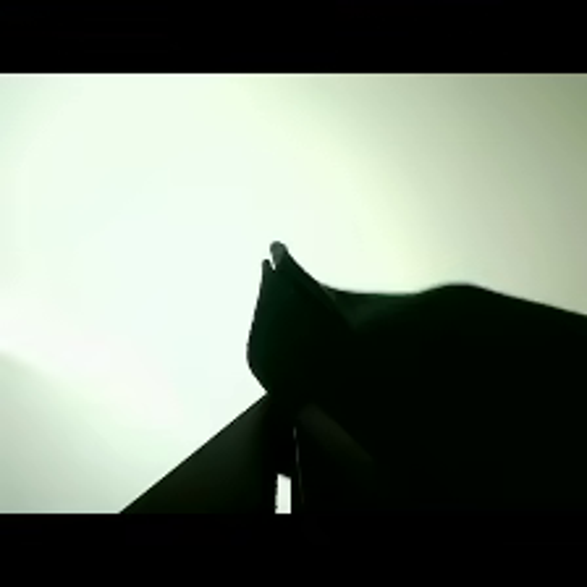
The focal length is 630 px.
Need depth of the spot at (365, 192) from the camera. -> About 0.352 m
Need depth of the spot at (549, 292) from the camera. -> About 0.366 m
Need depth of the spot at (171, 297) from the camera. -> About 0.352 m
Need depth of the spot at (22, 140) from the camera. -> About 0.324 m
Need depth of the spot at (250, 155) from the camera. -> About 0.344 m
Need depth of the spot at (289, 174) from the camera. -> About 0.348 m
